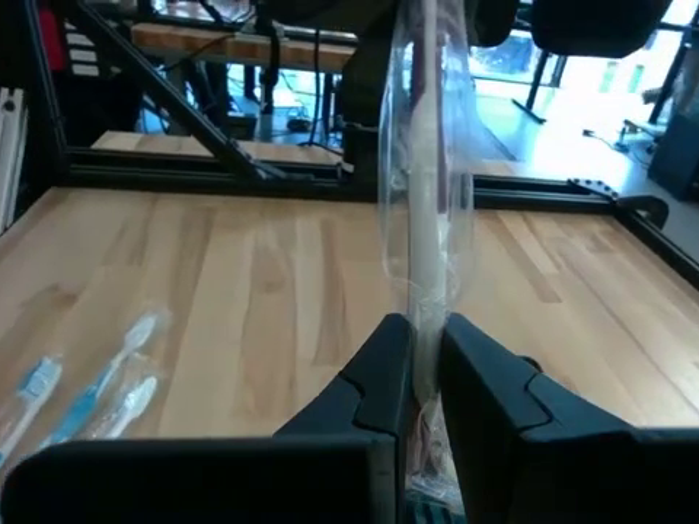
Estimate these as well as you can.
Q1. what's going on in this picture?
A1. a black gripper is holding up a plastic-wrapped item over a wooden tabletop, with a few wrapped toothbrushes lying off to the left.

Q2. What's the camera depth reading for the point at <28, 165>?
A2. ~0.524 metres.

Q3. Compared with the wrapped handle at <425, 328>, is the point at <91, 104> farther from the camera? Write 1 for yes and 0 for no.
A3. 1

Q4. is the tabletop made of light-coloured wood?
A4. yes, it's a light wood surface.

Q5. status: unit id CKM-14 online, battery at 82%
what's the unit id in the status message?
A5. it's CKM-14

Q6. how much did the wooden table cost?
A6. can't tell from the photo

